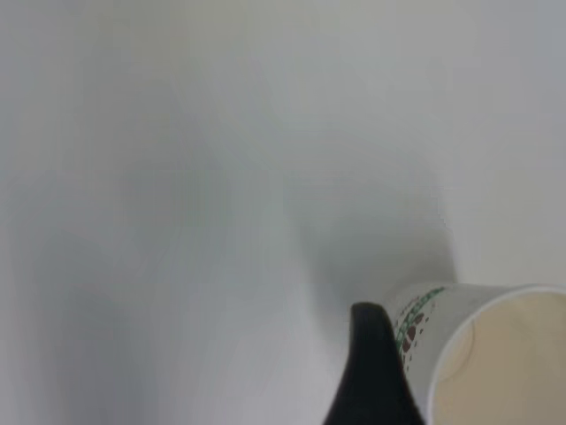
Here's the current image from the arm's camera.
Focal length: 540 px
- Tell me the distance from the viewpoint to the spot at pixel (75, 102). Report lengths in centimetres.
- roughly 27.6 cm
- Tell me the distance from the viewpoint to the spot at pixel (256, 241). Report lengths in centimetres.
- roughly 28.9 cm
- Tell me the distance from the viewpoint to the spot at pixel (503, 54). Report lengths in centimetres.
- roughly 30.8 cm
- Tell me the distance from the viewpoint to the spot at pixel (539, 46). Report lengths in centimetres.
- roughly 31.1 cm
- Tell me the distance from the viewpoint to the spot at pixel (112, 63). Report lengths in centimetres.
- roughly 27.7 cm
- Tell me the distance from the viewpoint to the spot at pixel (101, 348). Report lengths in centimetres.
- roughly 28.1 cm
